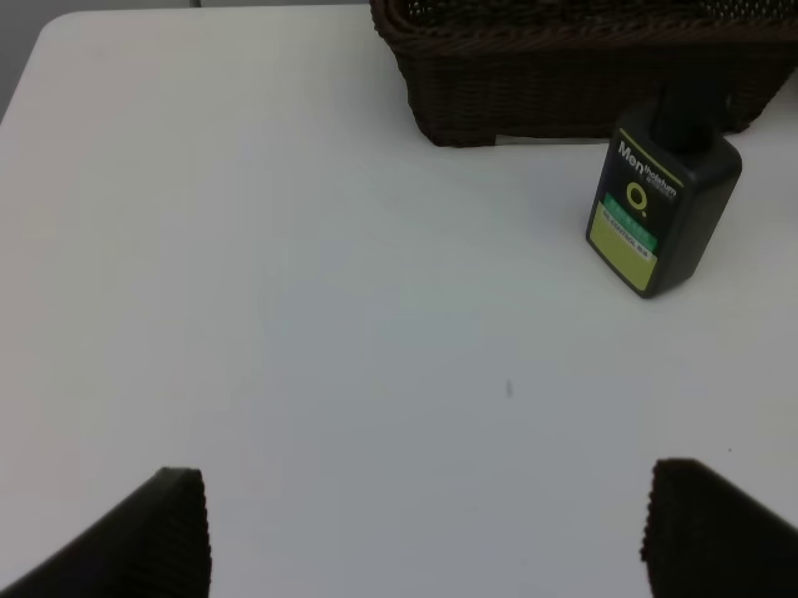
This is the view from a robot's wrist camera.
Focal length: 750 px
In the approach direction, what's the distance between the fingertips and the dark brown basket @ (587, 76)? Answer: 382 mm
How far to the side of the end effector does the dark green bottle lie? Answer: 126 mm right
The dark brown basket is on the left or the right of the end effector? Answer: right
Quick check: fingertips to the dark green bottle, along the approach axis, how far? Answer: 269 mm
